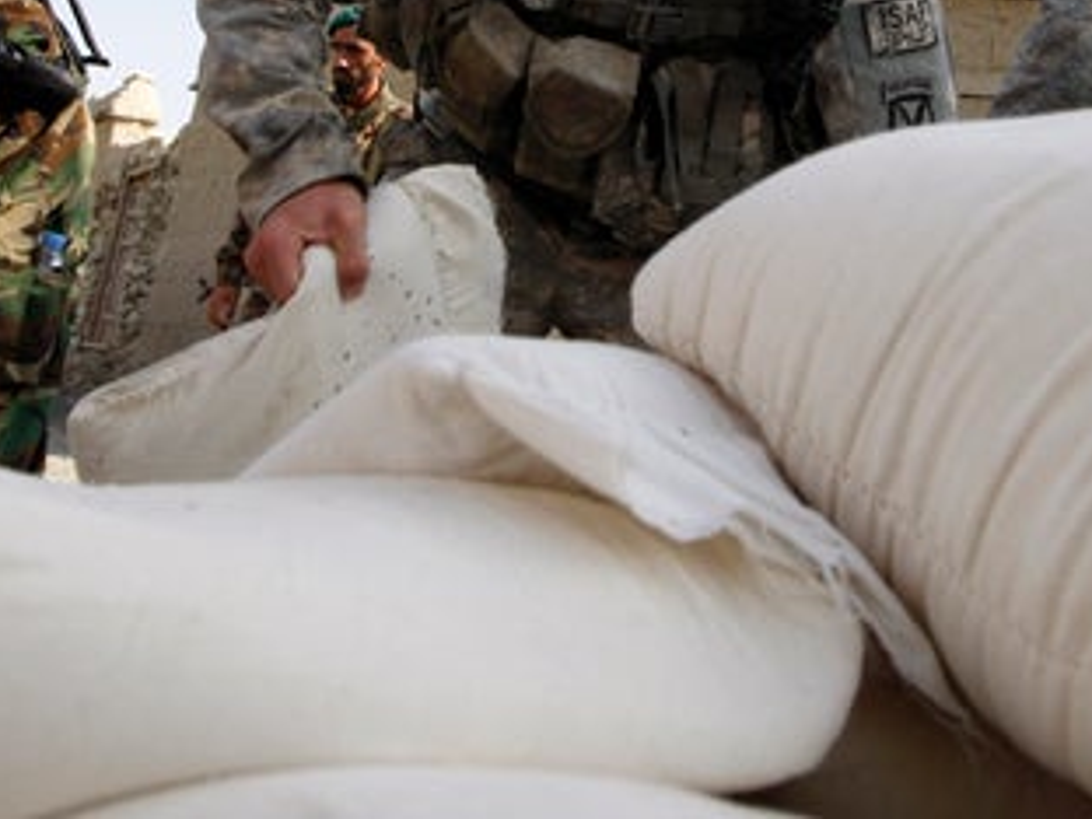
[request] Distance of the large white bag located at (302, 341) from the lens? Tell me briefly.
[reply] Somewhere near 7.1 ft.
